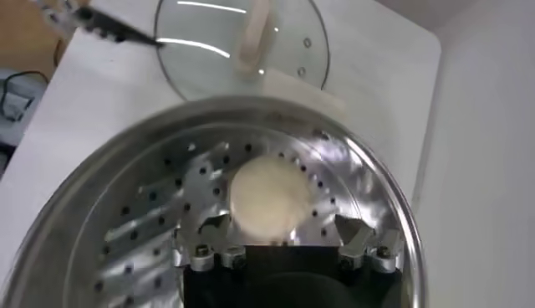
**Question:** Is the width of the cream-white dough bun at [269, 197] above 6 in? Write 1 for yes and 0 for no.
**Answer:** 0

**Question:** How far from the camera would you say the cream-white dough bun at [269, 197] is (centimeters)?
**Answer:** 23.3 cm.

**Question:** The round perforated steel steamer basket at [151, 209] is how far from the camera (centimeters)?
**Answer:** 24.5 cm.

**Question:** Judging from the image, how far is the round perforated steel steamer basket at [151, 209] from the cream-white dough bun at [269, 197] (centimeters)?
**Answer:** 10.7 cm.

